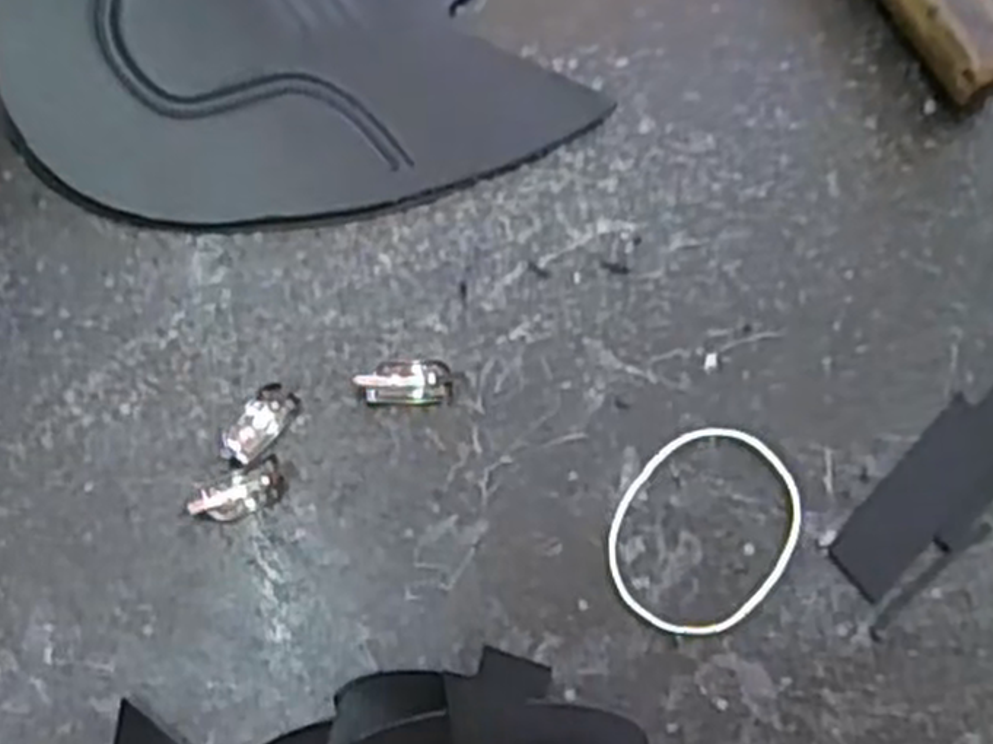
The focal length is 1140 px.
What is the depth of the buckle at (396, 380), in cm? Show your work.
Edge pixels: (352, 383), (454, 383)
Physical size ≈ 2.9 cm
Size in pixels = 454 − 352 = 102 px
Depth = focal length × physical size ÷ size in pixels = 1140 × 2.9 ÷ 102 = 32.4 cm
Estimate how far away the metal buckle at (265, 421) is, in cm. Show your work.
Edge pixels: (286, 389), (230, 467)
Physical size ≈ 2.8 cm
Size in pixels = √((286 − 230)² + (467 − 389)²) = 96 px
Depth = focal length × physical size ÷ size in pixels = 1140 × 2.8 ÷ 96 = 33.2 cm
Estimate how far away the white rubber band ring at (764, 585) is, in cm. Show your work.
Edge pixels: (705, 426), (704, 639)
Physical size ≈ 6.0 cm
Size in pixels = √((705 − 704)² + (639 − 426)²) = 213 px
Depth = focal length × physical size ÷ size in pixels = 1140 × 6.0 ÷ 213 = 32.1 cm
